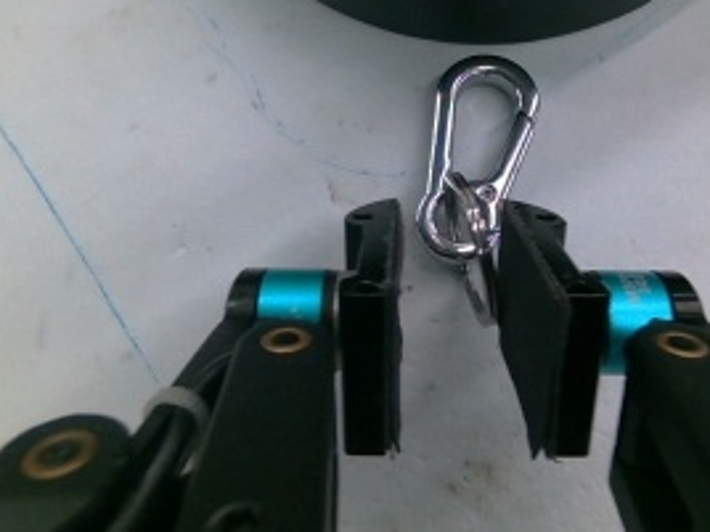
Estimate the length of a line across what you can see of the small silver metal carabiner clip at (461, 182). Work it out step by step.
Physical span ~ 1.8 cm
Opposite edges: (427, 176), (507, 192)
Span in the image = sqrt((507 - 427)**2 + (192 - 176)**2) = 82 px
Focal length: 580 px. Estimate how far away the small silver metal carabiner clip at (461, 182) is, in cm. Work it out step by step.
Depth = focal length * physical span / span in the image = 580 * 1.8 / 82 = 12.7 cm
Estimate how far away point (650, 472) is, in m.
0.070
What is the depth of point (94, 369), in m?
0.124
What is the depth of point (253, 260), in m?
0.128
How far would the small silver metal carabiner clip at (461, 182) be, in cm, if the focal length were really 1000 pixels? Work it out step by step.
Depth = focal length * physical span / span in the image = 1000 * 1.8 / 82 = 22.0 cm
